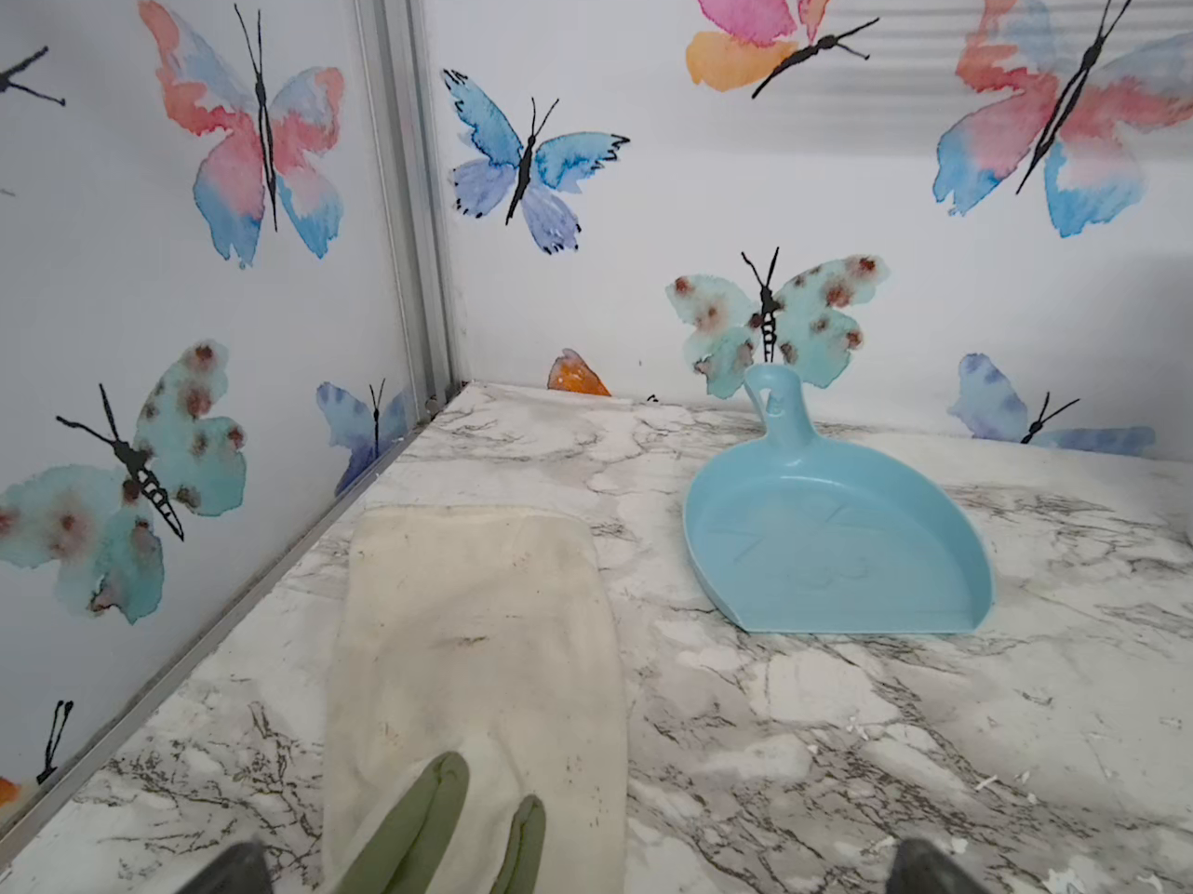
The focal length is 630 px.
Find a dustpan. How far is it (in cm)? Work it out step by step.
Location: (827, 540)
Endpoints: (715, 458), (933, 633)
Span in the image = sqrt((933 - 715)^2 + (633 - 458)^2) = 280 px
True span: about 13.9 cm
Distance from the camera = focal length * true span / span in the image = 630 * 13.9 / 280 = 31.3 cm
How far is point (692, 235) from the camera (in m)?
0.452
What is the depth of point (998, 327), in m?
0.428
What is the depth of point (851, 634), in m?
0.282
